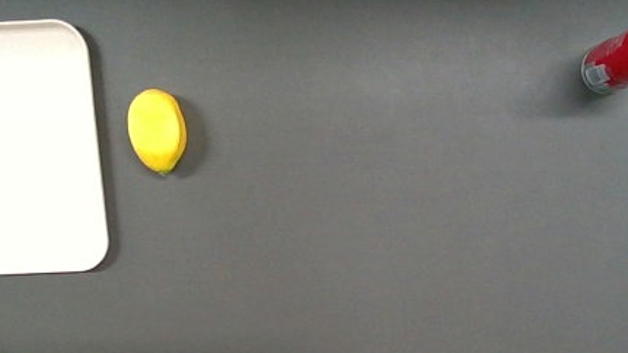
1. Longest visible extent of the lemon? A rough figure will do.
8 cm
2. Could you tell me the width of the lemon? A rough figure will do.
6 cm
